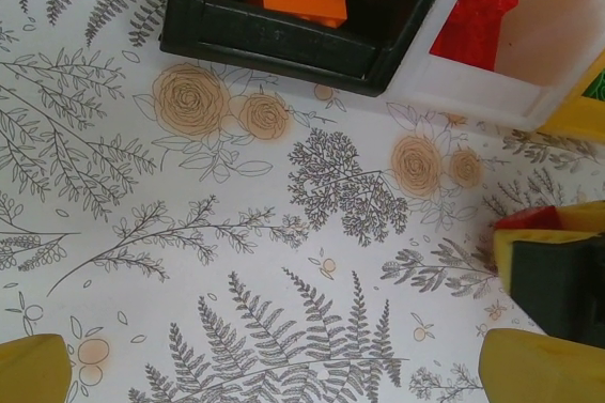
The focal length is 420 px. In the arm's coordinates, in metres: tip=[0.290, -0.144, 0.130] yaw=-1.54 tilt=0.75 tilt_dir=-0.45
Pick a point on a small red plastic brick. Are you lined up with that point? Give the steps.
Small red plastic brick: pixel (539, 218)
Going straight down, the gripper lands at: (178, 314)
Offset right in the picture ≈ 0.213 m
Offset up in the picture ≈ 0.050 m
Picture right, in the arm's axes = (cos(yaw), sin(yaw)) = (cos(-1.54), sin(-1.54)) = (0.031, -1.000)
Picture up, in the arm's axes = (-sin(yaw), cos(yaw)) = (1.000, 0.031)
Move = offset right × picture right + offset up × picture up = 0.213 × (0.031, -1.000) + 0.050 × (1.000, 0.031) = (0.057, -0.211) m
New position = tip + move = (0.290, -0.144) + (0.057, -0.211) = (0.347, -0.355) m
Distance to move = √(0.057² + (-0.211)²) = 0.219 m
Lined up (within 0.02 m)? 0.219 ≥ 0.02, so no
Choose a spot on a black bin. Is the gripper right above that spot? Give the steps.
Black bin: pixel (210, 26)
Going straight down, the gripper lands at: (178, 314)
Offset right in the picture ≈ 0.003 m
Offset up in the picture ≈ 0.127 m
Picture right, in the arm's axes = (cos(yaw), sin(yaw)) = (cos(-1.54), sin(-1.54)) = (0.031, -1.000)
Picture up, in the arm's axes = (-sin(yaw), cos(yaw)) = (1.000, 0.031)
Move = offset right × picture right + offset up × picture up = 0.003 × (0.031, -1.000) + 0.127 × (1.000, 0.031) = (0.127, 0.001) m
New position = tip + move = (0.290, -0.144) + (0.127, 0.001) = (0.417, -0.143) m
Distance to move = √(0.127² + 0.001²) = 0.127 m
Lined up (within 0.02 m)? 0.127 ≥ 0.02, so no
